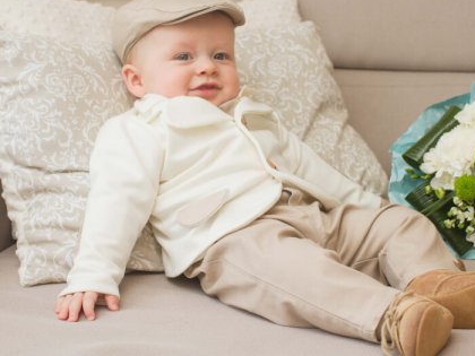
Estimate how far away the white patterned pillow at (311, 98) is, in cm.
201.8
